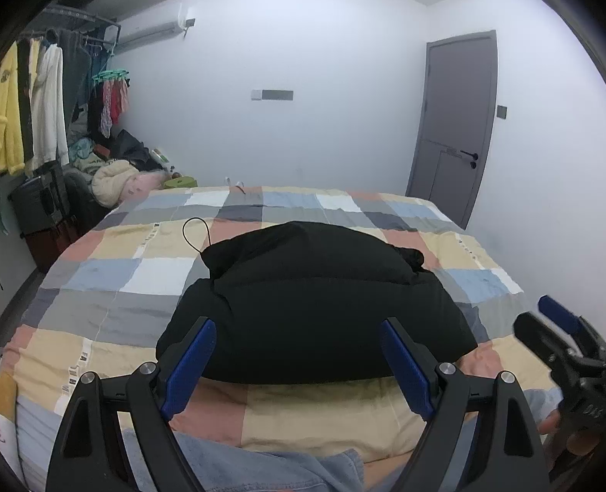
From where this photo was taken, how far away is the checked bedspread at (x=122, y=273)?
(1) 0.94 m
(2) 0.51 m
(2) 0.51 m
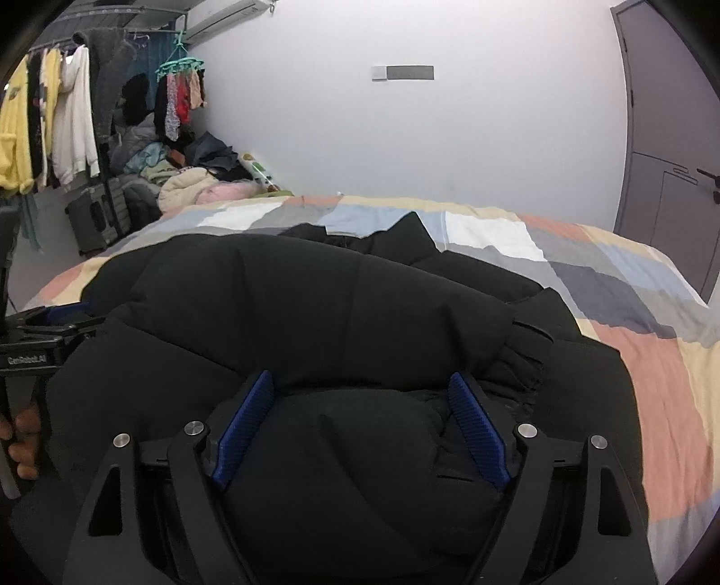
From where this photo was taken, how far away is point (x=207, y=179)?
(1) 0.79 m
(2) 1.39 m
(3) 0.45 m
(2) 1.39 m
